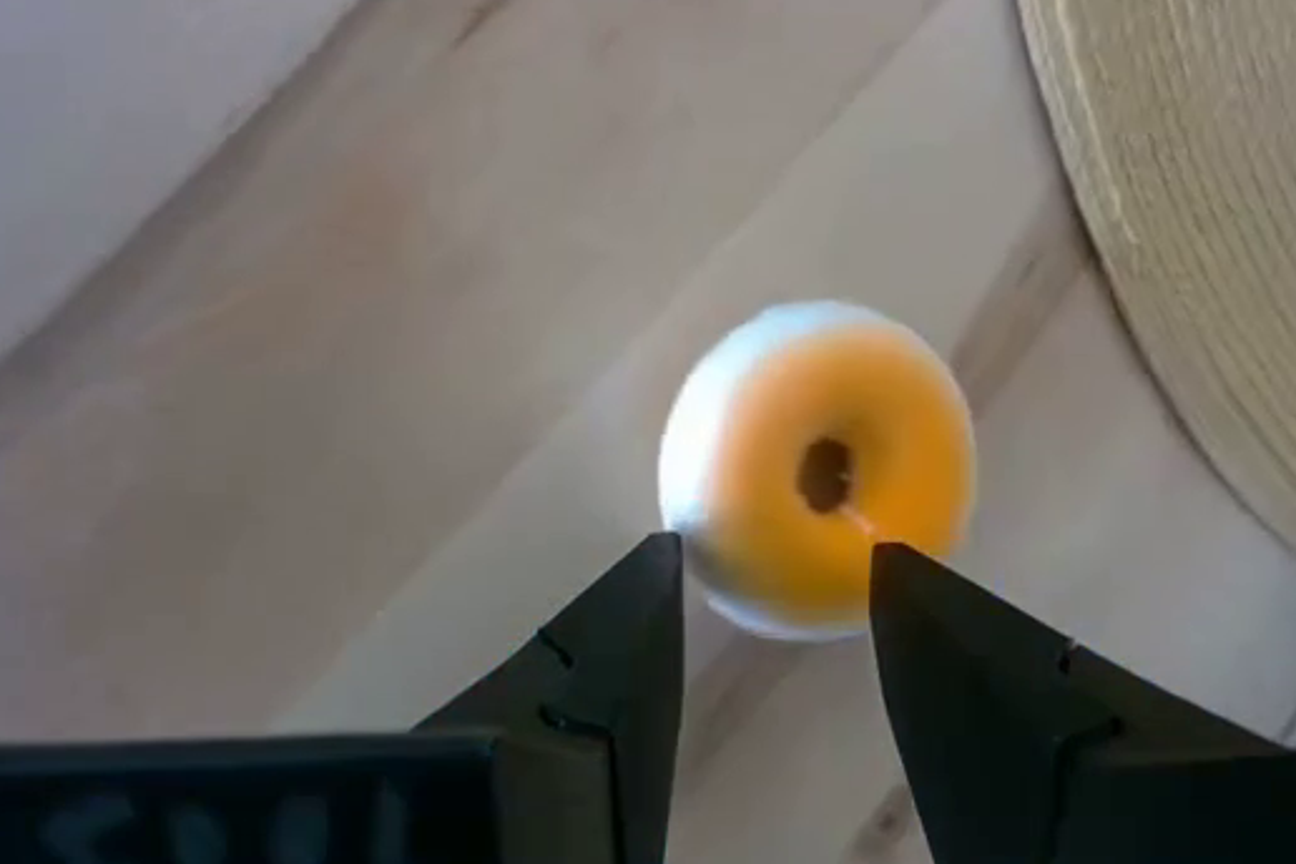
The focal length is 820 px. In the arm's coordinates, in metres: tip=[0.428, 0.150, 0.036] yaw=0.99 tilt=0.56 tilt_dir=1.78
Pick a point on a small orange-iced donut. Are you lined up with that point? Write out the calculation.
Small orange-iced donut: at (815, 465)
Where the gripper would land: (765, 565)
Gap right in the picture: about 0.010 m
Gap up in the picture: about 0.015 m
Picture right, in the arm's axes = (cos(yaw), sin(yaw)) = (cos(0.99), sin(0.99)) = (0.549, 0.836)
Picture up, in the arm's axes = (-sin(yaw), cos(yaw)) = (-0.836, 0.549)
Move = gap right * picture right + gap up * picture up = 0.010 * (0.549, 0.836) + 0.015 * (-0.836, 0.549) = (-0.007, 0.017) m
Goal = tip + move = (0.428, 0.150) + (-0.007, 0.017) = (0.421, 0.167) m
Distance to move = sqrt((-0.007)^2 + 0.017^2) = 0.018 m
Lined up (within 0.02 m)? 0.018 < 0.02, so yes
